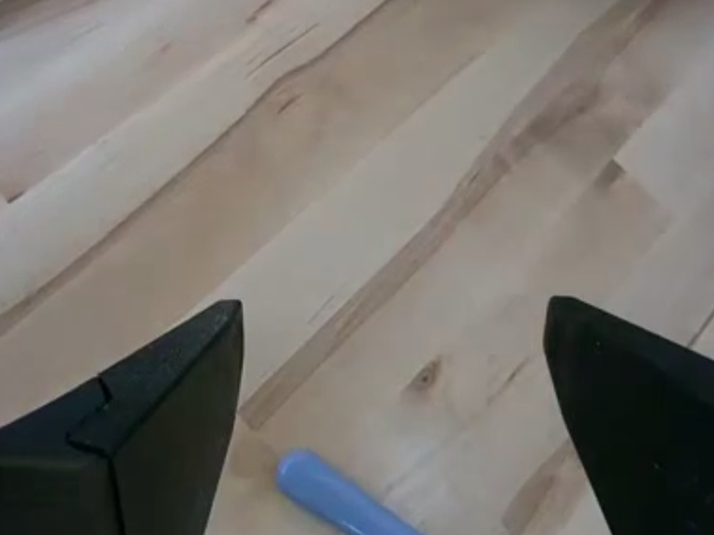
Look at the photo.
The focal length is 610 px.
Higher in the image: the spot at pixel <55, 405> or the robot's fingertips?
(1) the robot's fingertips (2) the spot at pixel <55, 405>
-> (1) the robot's fingertips
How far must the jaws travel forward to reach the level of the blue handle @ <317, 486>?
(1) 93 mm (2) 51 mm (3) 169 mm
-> (1) 93 mm
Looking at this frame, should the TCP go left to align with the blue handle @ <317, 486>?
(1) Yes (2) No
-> (1) Yes
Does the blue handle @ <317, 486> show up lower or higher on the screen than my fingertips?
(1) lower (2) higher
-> (1) lower
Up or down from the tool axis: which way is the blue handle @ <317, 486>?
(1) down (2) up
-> (1) down
